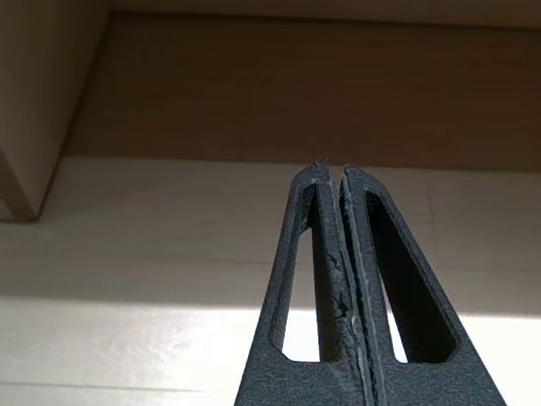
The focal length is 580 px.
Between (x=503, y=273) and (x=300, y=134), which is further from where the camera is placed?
(x=300, y=134)

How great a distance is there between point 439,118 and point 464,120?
0.045 m

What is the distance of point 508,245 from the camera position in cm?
87.7

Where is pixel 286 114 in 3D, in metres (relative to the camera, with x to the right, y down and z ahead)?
(0.030, -0.158, 1.038)

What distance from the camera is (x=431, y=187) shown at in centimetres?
94.3

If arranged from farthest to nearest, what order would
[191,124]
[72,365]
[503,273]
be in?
[191,124], [503,273], [72,365]

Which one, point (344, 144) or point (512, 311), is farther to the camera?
point (344, 144)

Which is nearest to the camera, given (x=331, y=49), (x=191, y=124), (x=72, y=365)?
(x=72, y=365)

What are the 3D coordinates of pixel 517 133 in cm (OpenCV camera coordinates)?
(43.4, -12.2, 100.9)

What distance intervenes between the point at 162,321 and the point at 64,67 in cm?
46.1

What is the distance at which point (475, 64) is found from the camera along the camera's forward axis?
1114mm

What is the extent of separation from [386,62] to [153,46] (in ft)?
1.474

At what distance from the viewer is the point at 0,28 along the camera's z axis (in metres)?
0.755

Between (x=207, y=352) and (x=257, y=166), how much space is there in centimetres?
32.4

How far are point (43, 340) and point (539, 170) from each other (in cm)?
81.0

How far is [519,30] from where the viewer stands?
1173mm

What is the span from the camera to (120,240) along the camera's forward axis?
2.918 feet

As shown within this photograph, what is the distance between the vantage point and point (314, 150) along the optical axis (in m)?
0.974

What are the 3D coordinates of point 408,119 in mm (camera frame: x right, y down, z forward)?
(247, -149, 1031)

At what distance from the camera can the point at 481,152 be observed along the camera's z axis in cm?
98.4

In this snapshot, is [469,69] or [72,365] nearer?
[72,365]

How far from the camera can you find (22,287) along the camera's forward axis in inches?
33.31

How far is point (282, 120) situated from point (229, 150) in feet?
0.371
